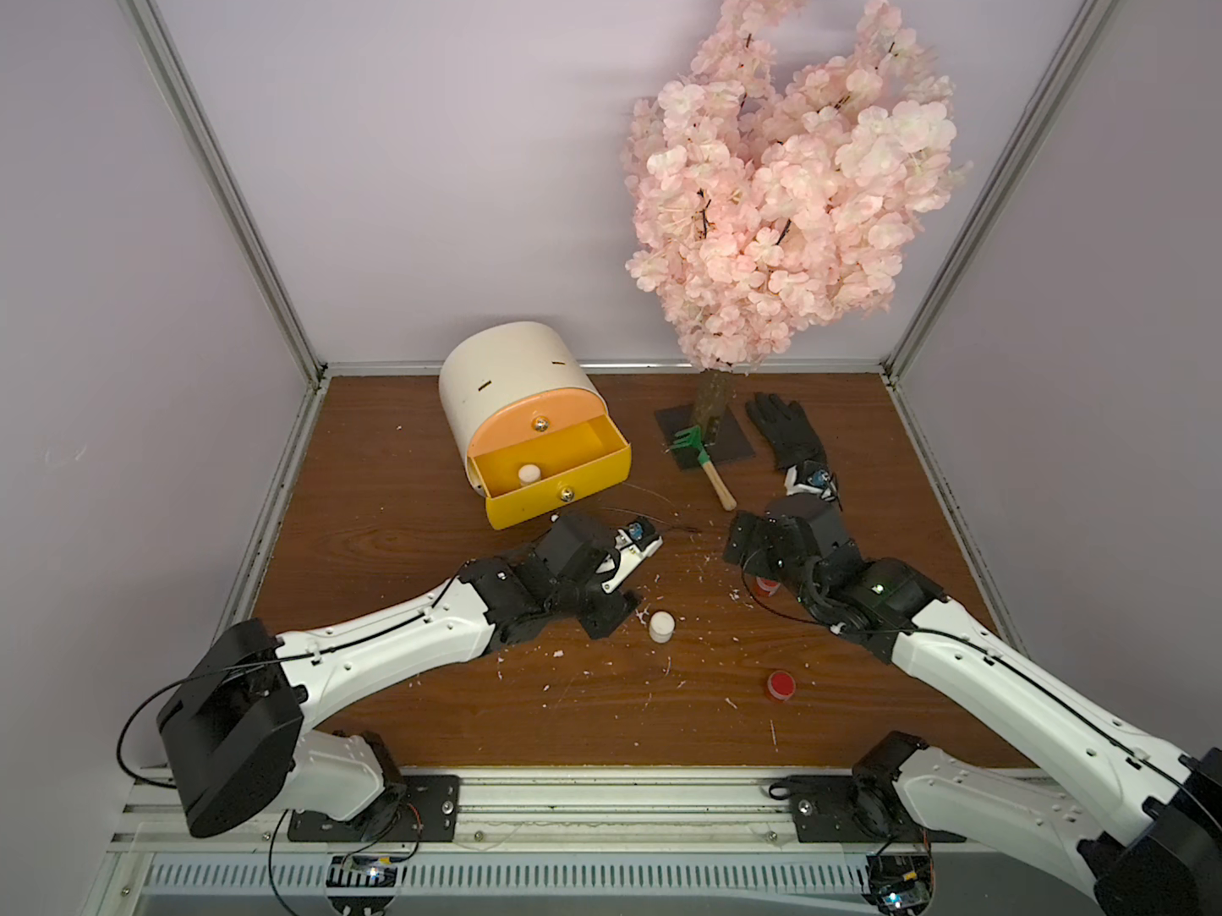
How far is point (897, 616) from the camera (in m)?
0.53
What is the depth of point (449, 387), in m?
1.00
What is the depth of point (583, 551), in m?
0.62
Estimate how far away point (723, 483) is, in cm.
103.1
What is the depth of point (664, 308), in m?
0.79
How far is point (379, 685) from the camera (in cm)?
49.7
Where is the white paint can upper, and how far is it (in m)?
(662, 625), 0.866 m
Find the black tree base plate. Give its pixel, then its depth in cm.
(727, 442), 110.5 cm
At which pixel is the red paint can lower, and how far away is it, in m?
(781, 683), 0.814 m
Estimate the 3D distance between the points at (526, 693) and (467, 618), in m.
0.36
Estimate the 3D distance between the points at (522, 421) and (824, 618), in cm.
44.8
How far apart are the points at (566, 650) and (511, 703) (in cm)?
10.2
